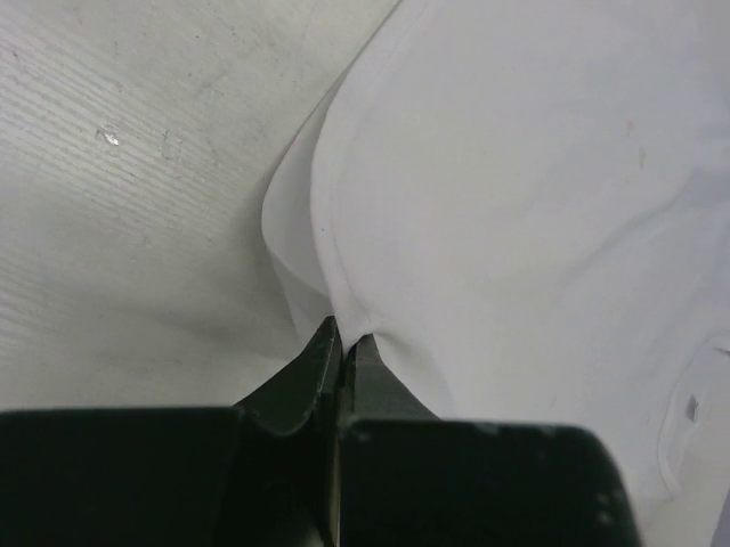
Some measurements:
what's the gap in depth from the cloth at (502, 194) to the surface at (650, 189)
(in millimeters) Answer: Around 102 millimetres deeper.
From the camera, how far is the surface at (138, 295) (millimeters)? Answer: 176 millimetres from the camera.
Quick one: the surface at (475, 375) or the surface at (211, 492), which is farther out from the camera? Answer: I'd go with the surface at (475, 375).
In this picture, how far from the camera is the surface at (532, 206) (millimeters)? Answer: Its depth is about 300 millimetres.
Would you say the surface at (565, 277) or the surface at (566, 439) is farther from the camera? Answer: Probably the surface at (565, 277).
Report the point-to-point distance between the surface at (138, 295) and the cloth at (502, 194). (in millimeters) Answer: Close to 214 millimetres.
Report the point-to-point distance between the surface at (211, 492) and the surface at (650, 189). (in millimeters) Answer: approx 446 millimetres
